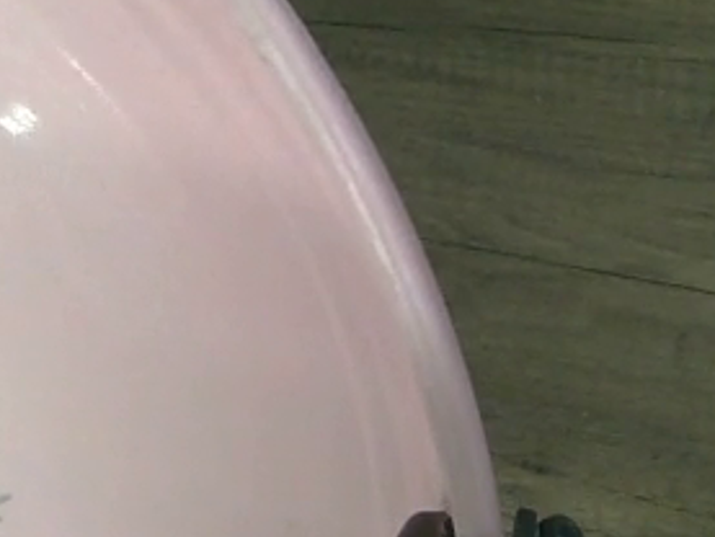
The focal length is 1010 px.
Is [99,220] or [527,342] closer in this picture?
[99,220]

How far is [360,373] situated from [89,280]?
0.118ft

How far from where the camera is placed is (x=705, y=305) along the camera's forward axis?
35.2cm

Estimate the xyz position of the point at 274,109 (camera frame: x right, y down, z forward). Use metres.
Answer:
(-0.009, -0.017, 0.109)

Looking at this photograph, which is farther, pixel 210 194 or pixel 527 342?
pixel 527 342

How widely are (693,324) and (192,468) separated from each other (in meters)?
0.263

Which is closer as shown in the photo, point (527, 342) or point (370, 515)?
point (370, 515)

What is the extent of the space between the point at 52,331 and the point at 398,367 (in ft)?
0.150

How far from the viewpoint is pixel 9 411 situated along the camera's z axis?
0.136m

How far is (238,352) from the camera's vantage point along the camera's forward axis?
0.395 feet

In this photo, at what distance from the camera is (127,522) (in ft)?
0.434

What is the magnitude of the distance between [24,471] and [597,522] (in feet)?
0.775

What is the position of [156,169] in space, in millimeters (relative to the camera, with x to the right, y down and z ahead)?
(-23, -12, 118)

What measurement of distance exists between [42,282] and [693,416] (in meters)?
0.265

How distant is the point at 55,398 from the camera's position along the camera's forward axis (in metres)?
0.132

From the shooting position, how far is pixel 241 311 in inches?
4.67

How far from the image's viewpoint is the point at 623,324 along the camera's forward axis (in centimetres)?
35.4

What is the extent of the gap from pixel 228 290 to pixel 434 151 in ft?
0.920

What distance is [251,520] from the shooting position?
0.126 m

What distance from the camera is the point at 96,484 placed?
133mm

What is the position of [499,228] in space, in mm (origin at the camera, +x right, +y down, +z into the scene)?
(54, -15, 375)
